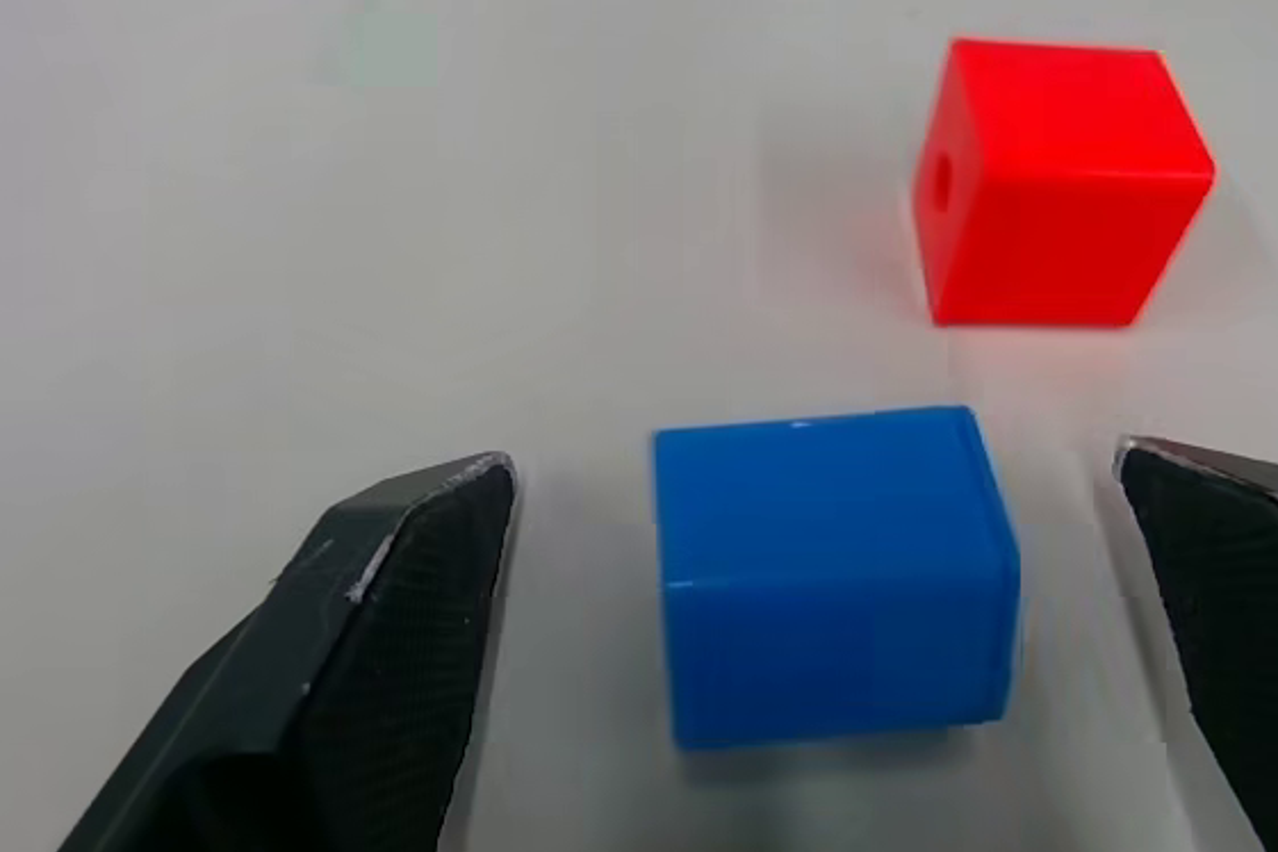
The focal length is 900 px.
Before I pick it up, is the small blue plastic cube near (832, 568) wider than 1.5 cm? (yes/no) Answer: Yes.
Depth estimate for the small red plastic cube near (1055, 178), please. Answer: Approx. 10.9 cm.
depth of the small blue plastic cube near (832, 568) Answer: Approx. 7.7 cm.
